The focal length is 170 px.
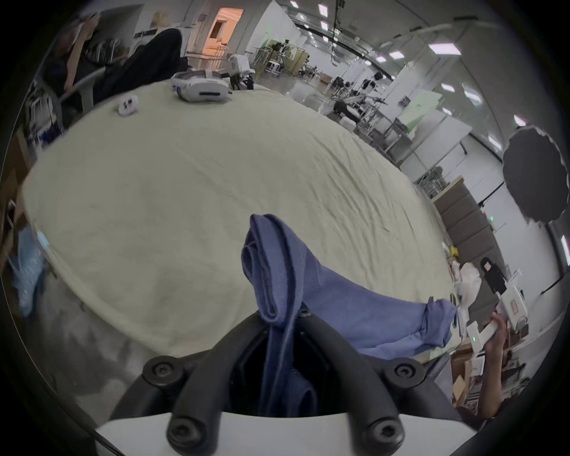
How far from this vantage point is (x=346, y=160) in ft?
1.913

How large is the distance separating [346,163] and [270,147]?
308mm

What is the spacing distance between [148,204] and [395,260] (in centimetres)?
56.0

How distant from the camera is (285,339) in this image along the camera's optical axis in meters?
0.076

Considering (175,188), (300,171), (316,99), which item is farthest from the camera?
(316,99)

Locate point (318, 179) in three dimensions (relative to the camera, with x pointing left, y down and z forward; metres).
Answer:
(-0.084, -0.124, 0.413)

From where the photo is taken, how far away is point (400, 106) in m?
3.595

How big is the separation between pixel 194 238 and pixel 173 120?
36.5cm

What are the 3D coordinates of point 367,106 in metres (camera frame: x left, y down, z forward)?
(-1.979, -2.945, 3.048)

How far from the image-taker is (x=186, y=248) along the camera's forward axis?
0.199 meters

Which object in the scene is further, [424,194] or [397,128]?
[397,128]

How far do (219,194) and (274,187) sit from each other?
4.43 inches

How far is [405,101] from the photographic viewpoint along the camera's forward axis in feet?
11.136

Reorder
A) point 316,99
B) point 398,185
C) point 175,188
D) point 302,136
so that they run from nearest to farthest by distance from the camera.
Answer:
point 175,188
point 302,136
point 398,185
point 316,99

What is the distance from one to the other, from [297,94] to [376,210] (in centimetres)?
413.6

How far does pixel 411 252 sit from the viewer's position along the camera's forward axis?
461 millimetres

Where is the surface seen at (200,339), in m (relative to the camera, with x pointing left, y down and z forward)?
(0.098, 0.128, 0.151)

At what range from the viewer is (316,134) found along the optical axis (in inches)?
23.92

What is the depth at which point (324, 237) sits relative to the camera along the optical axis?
0.315m

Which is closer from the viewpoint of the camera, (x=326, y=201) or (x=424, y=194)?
(x=326, y=201)

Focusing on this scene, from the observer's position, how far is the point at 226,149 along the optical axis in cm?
33.3

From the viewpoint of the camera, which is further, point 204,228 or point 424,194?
point 424,194

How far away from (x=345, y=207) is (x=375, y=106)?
170.49 inches
